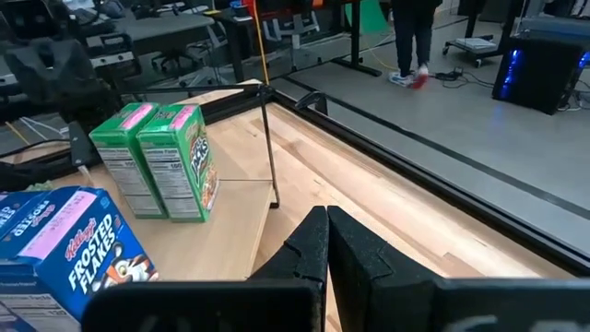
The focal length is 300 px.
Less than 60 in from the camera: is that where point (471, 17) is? nope
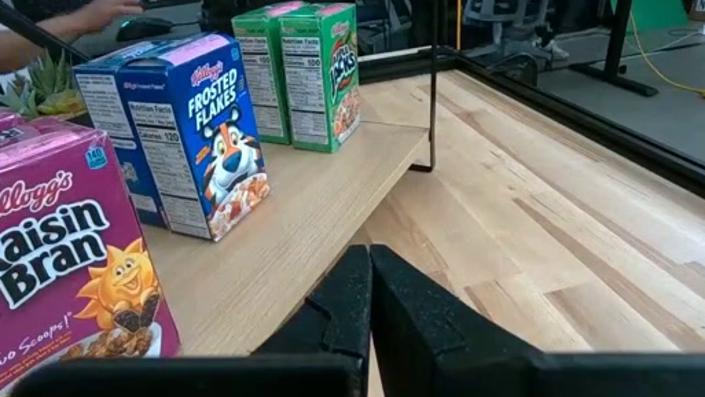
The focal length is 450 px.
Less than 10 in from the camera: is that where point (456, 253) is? nope
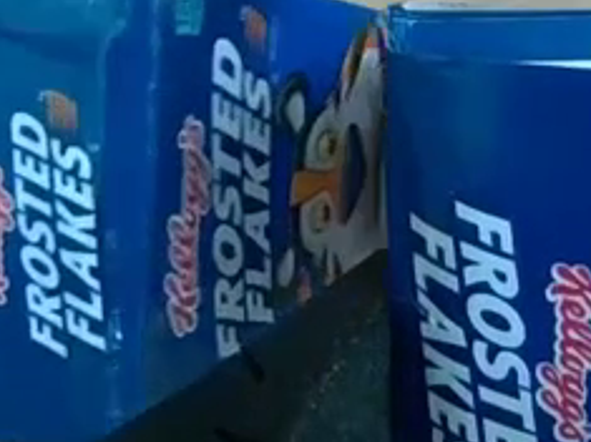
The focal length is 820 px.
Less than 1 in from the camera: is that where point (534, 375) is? nope
